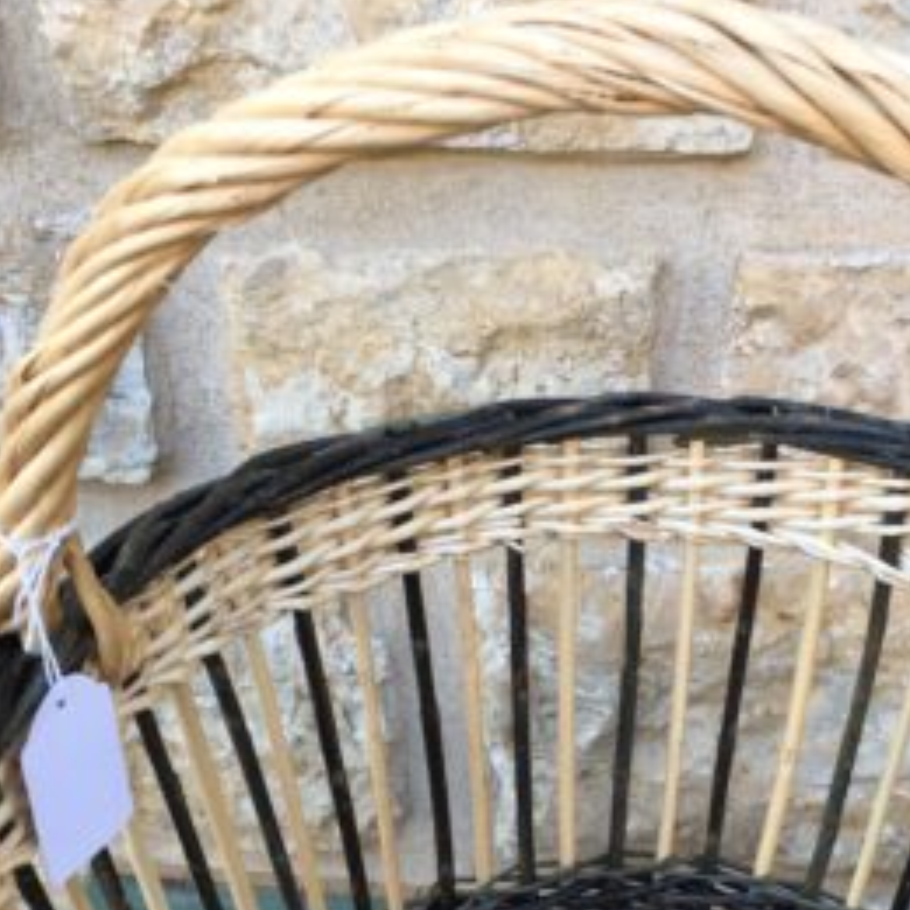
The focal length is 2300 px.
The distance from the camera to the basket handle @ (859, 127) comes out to 49.6 centimeters.
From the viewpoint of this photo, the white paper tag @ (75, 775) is 56.8 centimeters away.
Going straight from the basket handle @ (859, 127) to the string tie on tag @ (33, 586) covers 22.3 centimeters.
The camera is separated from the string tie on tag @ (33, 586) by 55.4 centimeters.
